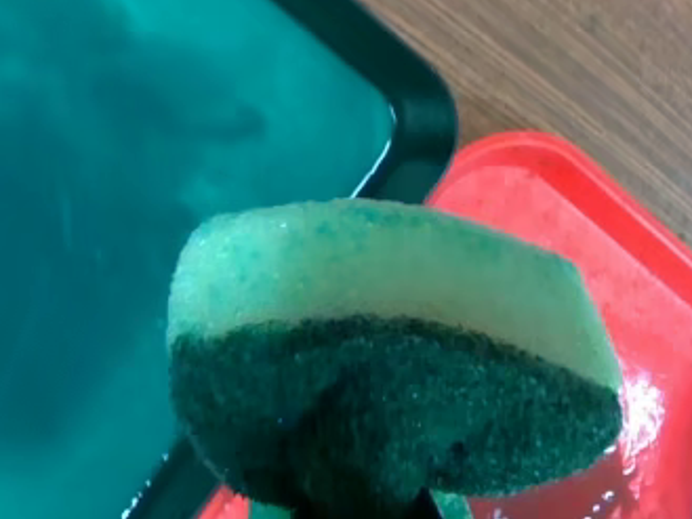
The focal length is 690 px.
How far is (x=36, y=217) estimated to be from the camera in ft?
0.769

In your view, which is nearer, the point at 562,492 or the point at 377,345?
the point at 377,345

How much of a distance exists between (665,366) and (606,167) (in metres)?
0.107

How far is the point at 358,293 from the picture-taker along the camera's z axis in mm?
72

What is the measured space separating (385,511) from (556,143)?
0.218m

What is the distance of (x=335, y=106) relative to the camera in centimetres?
25.3

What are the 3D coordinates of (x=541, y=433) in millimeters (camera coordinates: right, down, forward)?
(24, 21, 81)

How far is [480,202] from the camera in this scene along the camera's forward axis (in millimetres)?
279

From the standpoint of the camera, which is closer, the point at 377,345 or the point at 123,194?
the point at 377,345

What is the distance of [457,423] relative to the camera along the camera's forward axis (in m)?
0.078

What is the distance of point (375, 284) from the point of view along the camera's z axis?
0.073 m

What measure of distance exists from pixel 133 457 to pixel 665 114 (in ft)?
0.873

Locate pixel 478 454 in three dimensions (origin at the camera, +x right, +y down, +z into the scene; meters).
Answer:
(0.016, 0.024, 0.082)

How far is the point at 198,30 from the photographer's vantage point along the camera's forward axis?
235mm

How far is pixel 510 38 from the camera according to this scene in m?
0.270

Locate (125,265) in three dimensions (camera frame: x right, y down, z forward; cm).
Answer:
(-7.8, 0.2, 24.6)

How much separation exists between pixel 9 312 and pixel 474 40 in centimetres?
19.7

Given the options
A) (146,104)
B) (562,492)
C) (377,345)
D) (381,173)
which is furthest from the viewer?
(562,492)

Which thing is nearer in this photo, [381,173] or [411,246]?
[411,246]

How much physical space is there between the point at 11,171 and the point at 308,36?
110mm

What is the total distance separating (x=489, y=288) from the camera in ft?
0.251

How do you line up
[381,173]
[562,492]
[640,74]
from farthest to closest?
[562,492]
[640,74]
[381,173]

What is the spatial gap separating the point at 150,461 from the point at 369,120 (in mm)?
155
